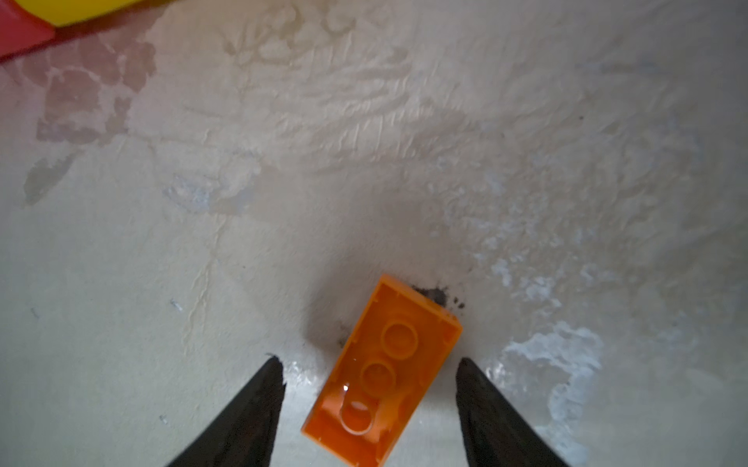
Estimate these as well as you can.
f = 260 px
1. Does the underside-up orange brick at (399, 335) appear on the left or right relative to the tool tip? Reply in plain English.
Should be right.
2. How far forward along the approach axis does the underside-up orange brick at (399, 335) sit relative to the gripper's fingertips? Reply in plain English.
The underside-up orange brick at (399, 335) is 0.7 cm ahead.
